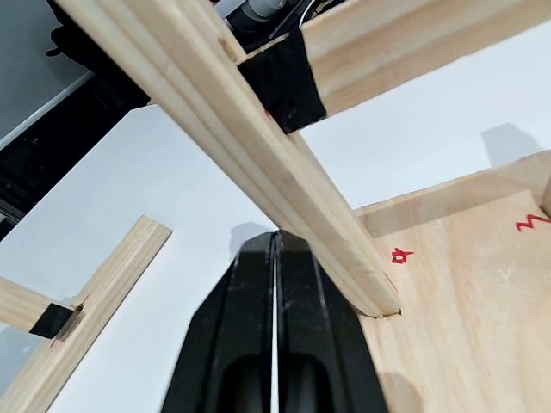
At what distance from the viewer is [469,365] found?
0.345 feet

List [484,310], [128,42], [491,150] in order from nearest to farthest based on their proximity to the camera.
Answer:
[128,42] → [484,310] → [491,150]

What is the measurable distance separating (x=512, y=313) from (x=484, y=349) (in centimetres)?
2.0

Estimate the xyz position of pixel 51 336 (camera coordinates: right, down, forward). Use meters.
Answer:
(-0.186, 0.095, 0.215)

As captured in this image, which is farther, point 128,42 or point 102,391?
point 102,391

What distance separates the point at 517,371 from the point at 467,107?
19.8 centimetres

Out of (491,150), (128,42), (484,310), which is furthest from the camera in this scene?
(491,150)

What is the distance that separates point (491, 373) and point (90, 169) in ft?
1.94

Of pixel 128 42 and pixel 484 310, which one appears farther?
pixel 484 310

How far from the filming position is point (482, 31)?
0.07 metres

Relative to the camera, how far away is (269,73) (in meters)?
0.07

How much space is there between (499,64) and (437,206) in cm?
18.0

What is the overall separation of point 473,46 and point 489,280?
3.89 inches

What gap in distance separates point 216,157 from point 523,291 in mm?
139

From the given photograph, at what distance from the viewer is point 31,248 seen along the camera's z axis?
388mm

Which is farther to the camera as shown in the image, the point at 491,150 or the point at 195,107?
the point at 491,150

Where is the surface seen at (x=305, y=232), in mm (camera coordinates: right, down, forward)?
(11, 4, 99)

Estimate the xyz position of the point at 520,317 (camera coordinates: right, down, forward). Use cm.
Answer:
(10.1, 4.0, 10.7)

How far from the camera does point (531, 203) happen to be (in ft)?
0.44

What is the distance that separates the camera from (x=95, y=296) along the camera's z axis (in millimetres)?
232

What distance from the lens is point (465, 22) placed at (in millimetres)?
73

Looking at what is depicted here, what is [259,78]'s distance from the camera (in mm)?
75

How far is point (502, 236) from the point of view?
5.10 inches
